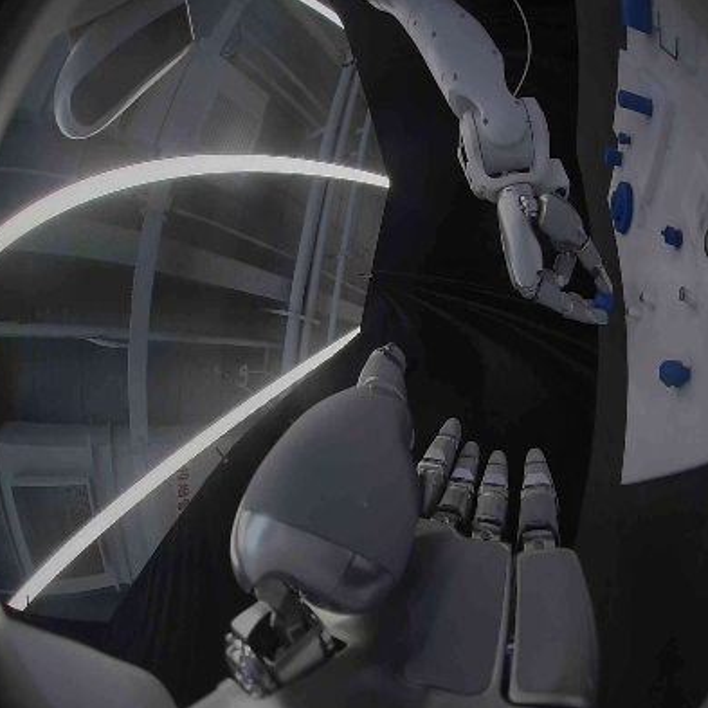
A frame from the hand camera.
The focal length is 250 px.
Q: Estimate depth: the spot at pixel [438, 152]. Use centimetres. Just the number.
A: 119.2
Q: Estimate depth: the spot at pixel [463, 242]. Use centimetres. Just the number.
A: 118.6
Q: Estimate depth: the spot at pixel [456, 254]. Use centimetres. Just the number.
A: 121.6
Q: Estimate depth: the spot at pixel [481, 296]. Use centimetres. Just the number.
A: 107.9
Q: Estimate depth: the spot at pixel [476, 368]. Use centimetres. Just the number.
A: 95.0
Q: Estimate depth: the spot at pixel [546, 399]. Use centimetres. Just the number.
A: 70.4
